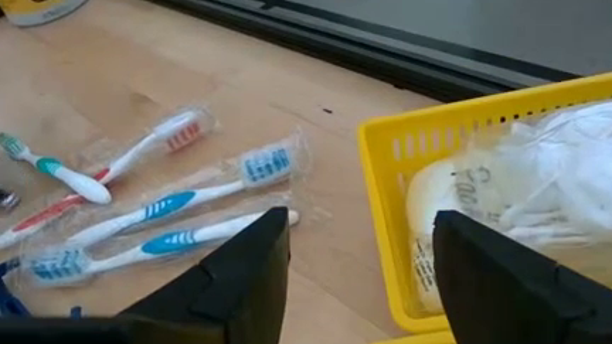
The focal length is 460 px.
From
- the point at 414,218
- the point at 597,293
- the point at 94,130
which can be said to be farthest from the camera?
the point at 94,130

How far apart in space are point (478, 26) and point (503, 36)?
4.93 inches

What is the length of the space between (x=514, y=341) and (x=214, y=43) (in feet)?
1.372

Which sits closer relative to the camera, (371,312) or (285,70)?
(371,312)

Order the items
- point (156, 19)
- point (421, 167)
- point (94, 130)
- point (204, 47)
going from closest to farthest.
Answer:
1. point (421, 167)
2. point (94, 130)
3. point (204, 47)
4. point (156, 19)

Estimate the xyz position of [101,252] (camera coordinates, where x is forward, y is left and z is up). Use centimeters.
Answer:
(28.5, 12.5, -4.9)

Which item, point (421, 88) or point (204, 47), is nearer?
point (421, 88)

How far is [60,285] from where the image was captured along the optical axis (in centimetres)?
27.3

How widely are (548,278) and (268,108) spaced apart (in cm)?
29.9

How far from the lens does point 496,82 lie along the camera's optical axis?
0.959ft

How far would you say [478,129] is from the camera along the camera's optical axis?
0.763 ft

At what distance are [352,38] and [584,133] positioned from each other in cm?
22.4

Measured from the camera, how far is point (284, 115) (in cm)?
34.4

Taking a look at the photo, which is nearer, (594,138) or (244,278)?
(244,278)

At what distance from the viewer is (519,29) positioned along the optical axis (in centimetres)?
174.4

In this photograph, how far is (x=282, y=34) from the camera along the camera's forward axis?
40.3cm

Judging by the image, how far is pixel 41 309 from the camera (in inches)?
10.58

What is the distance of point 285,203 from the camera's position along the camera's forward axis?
284 millimetres

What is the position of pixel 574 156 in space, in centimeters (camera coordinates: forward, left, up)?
(17.2, -10.3, 0.6)

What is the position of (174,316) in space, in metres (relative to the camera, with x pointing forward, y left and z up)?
(0.060, 0.017, -0.018)

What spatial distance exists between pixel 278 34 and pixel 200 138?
0.427 ft

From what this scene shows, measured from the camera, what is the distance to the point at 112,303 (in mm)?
261

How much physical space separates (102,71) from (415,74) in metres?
0.308
